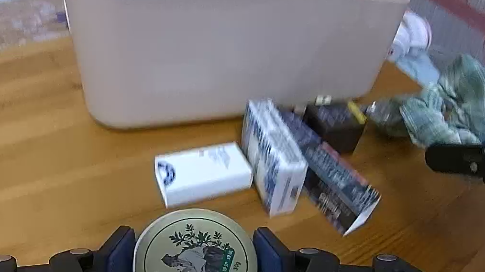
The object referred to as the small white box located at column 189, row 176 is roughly 6.2 cm long.
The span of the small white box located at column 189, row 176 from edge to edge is 3.5 cm.
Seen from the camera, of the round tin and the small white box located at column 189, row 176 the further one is the small white box.
